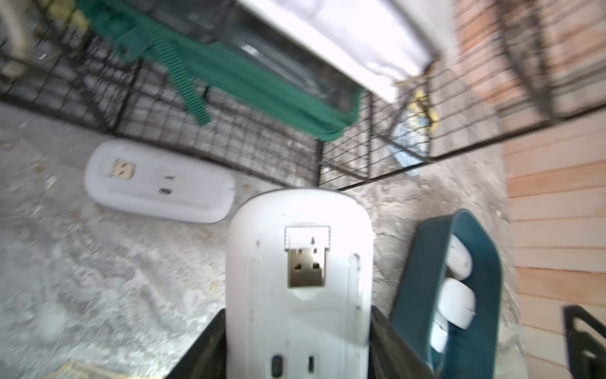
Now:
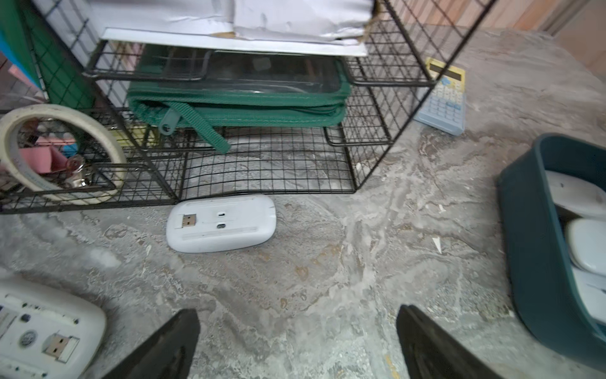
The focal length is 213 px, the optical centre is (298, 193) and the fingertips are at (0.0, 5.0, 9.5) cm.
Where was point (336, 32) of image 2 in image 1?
[380, 67]
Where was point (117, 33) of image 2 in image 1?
out of view
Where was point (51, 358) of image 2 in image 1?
out of view
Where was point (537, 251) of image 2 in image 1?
[420, 293]
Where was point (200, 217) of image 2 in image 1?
[140, 170]
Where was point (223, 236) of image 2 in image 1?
[164, 204]
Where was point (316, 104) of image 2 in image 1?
[322, 118]
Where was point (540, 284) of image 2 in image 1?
[412, 316]
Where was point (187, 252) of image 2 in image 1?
[111, 205]
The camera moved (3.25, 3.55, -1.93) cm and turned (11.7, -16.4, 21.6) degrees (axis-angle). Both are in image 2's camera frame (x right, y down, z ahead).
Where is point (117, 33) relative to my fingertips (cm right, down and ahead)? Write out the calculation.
Match in image 1: out of view, so can't triangulate
Estimated depth ≈ 12.4 cm
Right of the camera ≈ -10.5 cm
Down from the camera ≈ -8.8 cm
Offset = (right, down, depth) - fingertips = (-10.5, -8.8, 12.4) - (0.0, 5.0, 9.5) = (-10.5, -13.8, 2.9) cm
Between the fingers? no
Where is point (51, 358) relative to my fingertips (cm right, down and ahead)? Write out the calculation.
Match in image 1: out of view, so can't triangulate
Estimated depth ≈ 15.6 cm
Right of the camera ≈ -18.2 cm
Down from the camera ≈ 11.5 cm
Offset = (right, down, depth) - fingertips = (-18.2, 11.5, 15.6) - (0.0, 5.0, 9.5) = (-18.2, 6.5, 6.1) cm
Between the fingers? no
